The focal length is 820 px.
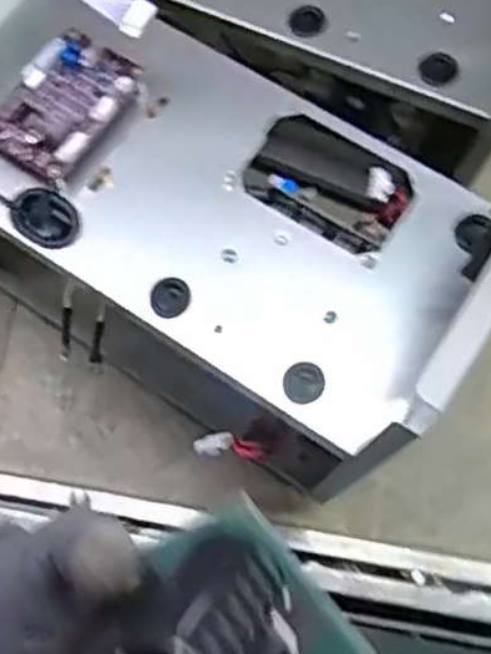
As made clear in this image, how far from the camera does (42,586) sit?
1.062 ft

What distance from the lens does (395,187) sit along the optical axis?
1.959ft

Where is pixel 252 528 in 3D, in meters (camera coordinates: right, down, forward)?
(0.001, 0.067, 0.277)

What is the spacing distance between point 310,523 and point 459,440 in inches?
5.06

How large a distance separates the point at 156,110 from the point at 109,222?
0.273 feet

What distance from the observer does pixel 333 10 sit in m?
0.555

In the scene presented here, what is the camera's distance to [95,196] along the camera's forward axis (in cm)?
49.9

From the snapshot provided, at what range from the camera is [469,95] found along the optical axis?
1.773ft

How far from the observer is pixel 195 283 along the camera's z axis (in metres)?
0.484

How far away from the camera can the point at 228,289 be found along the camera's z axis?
1.593 ft

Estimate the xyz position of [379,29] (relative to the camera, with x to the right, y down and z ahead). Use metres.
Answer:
(0.087, -0.198, 0.555)

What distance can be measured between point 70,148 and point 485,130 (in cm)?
27.1

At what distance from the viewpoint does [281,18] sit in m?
0.551

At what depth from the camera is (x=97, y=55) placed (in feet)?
1.647

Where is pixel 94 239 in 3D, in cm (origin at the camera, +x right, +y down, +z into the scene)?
(-9.2, -5.3, 48.9)

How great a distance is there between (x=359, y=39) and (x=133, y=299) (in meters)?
0.234
